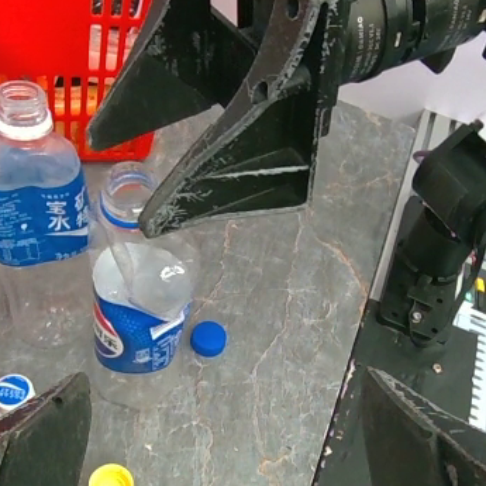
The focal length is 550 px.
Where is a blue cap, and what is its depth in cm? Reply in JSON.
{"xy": [210, 335], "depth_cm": 47.1}
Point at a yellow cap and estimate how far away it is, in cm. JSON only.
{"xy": [109, 482], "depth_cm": 38.7}
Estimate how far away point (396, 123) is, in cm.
74.3
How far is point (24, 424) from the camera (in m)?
0.105
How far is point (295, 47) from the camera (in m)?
0.200
